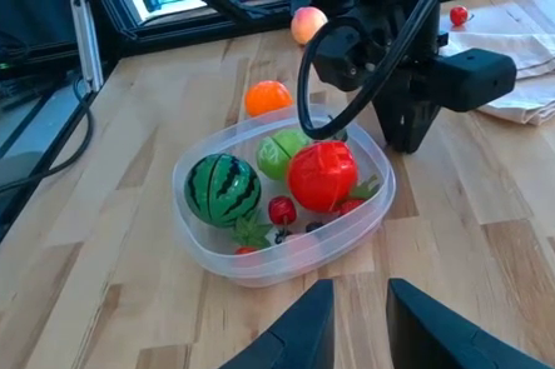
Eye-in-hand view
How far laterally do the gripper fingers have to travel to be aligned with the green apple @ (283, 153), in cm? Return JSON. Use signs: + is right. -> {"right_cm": -4.8}
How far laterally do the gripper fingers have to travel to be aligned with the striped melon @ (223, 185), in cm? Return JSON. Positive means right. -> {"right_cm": -8.9}
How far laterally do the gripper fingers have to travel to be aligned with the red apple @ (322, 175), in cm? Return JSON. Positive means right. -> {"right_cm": -1.5}
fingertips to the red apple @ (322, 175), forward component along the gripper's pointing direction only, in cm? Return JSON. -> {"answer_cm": 20.2}
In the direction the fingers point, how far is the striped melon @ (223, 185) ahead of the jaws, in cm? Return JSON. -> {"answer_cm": 19.9}
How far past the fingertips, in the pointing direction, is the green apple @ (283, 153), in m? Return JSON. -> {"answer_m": 0.242}
